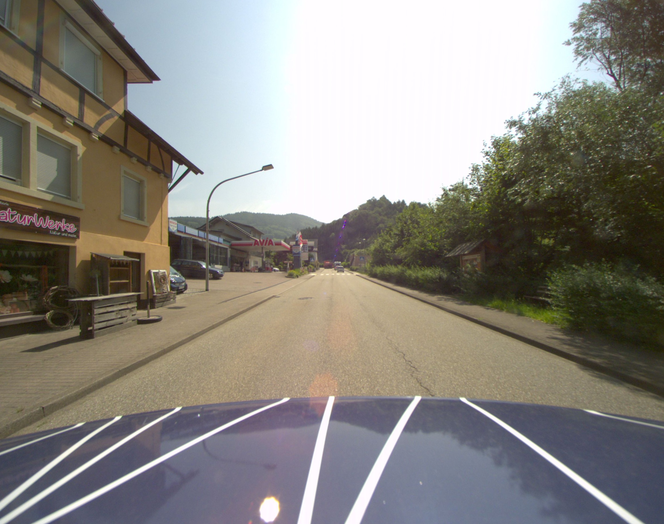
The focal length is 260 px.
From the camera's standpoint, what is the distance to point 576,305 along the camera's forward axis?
219 inches

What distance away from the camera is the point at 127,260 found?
885cm

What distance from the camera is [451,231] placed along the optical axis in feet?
49.4

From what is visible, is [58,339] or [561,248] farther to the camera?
[561,248]

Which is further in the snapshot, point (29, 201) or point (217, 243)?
point (217, 243)

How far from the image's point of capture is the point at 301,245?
43.1 m

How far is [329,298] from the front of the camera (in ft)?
43.3

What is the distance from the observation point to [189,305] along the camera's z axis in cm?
1094

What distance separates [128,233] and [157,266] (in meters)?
1.73

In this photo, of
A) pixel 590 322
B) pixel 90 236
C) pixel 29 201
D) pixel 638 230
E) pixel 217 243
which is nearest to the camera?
pixel 590 322

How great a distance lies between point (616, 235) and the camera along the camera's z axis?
706 cm

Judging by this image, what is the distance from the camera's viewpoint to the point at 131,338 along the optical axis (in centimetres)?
594

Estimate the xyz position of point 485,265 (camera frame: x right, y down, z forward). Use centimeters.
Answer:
(682, 16, 1135)

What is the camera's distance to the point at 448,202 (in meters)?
15.0

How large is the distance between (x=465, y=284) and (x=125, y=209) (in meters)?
13.5

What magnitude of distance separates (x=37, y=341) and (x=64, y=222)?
2922mm

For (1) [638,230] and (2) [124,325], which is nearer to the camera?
(2) [124,325]

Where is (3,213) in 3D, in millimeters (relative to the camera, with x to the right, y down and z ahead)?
(-6830, -992, 5344)

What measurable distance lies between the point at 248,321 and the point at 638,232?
41.3 ft

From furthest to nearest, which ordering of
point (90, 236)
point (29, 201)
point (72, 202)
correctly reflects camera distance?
point (90, 236)
point (72, 202)
point (29, 201)

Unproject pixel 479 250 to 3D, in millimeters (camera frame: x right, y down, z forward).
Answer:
(7126, -517, 12310)

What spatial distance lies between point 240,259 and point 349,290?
116 ft

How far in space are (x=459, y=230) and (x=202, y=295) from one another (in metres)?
14.6
